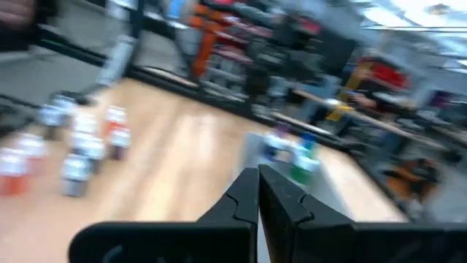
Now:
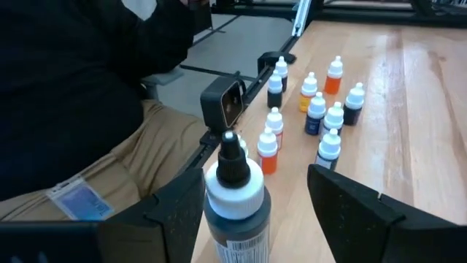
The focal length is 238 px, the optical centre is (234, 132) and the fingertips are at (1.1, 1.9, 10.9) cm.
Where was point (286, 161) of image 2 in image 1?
[37, 185]
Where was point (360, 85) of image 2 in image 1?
[129, 130]
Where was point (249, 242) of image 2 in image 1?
out of view
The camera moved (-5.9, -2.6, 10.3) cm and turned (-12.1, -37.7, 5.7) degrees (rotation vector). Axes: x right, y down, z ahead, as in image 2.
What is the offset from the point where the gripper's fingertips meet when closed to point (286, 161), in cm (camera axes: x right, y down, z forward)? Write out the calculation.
Match in image 1: (37, 185)
Lens distortion: small
Without the rotation = (37, 185) rotated by (12.1, 37.7, -5.7) degrees = (230, 134)
Parallax in x = 230 − 286 = -56 px
Pixels from centre = 230 − 234 = -4 px
Depth = (focal length × move right − pixels from centre × move ahead) ÷ parallax = (238 × (-5.9) − (-4) × 10.3) ÷ (-56) = (-1404.2 − (-41.2)) ÷ (-56) = -1363 ÷ (-56) = 24.3 cm
Right of the camera = (x − centre x) × depth ÷ focal length = (286 − 234) × 24.3 ÷ 238 = 5.3 cm
Down from the camera = (y − centre y) × depth ÷ focal length = (161 − 132) × 24.3 ÷ 238 = 3.0 cm
Offset = (right, down, depth) − fingertips = (5.3, 3.0, 24.3) − (1.1, 1.9, 10.9) = (4.2, 1.1, 13.4) cm
If I closed now, would that point be between the fingertips? no
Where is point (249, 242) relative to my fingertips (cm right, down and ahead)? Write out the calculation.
Match in image 1: out of view, so can't triangulate
Depth by eye ≈ 11.6 cm
Right of the camera = (x − centre x) × depth ÷ focal length = (249 − 234) × 11.6 ÷ 238 = 0.7 cm
Down from the camera = (y − centre y) × depth ÷ focal length = (242 − 132) × 11.6 ÷ 238 = 5.4 cm
Offset = (right, down, depth) − fingertips = (0.7, 5.4, 11.6) − (1.1, 1.9, 10.9) = (-0.4, 3.5, 0.7) cm
If I closed now, would that point be between the fingertips? no
